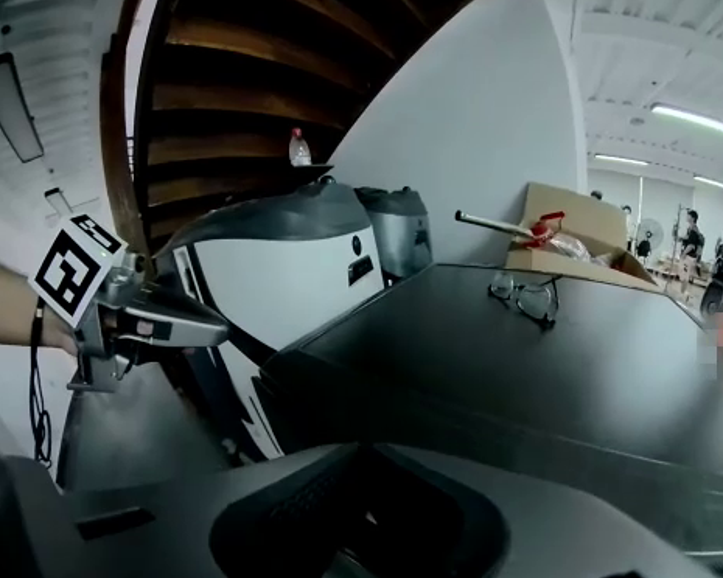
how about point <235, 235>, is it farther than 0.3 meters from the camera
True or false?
True.

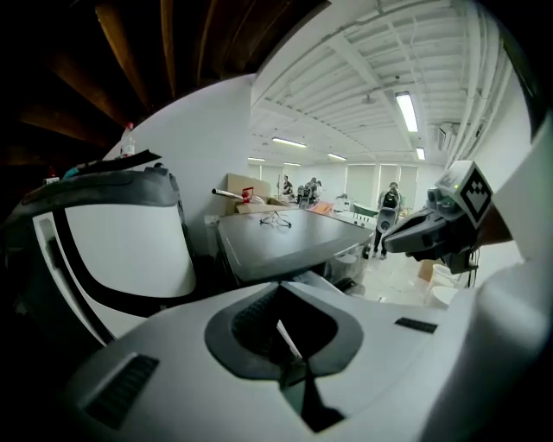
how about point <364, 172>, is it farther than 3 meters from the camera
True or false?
True.

